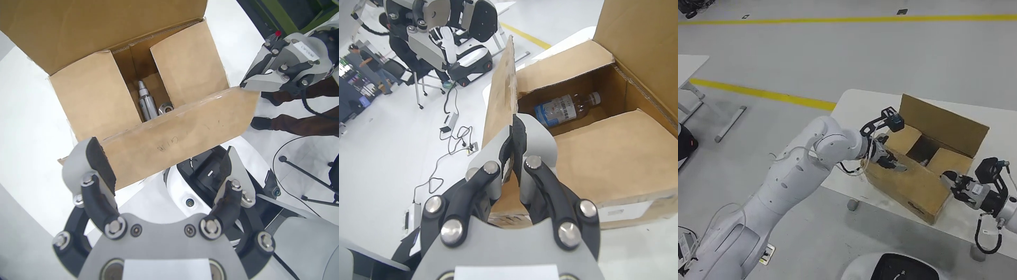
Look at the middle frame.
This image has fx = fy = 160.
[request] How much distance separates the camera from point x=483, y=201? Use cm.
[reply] 8.1 cm
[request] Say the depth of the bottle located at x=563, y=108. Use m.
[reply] 0.322 m
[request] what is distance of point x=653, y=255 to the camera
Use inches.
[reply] 8.1 in
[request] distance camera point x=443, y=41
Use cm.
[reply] 200.7 cm
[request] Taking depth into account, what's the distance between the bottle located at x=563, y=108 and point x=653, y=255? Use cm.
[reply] 27.4 cm
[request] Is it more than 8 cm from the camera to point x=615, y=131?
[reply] Yes
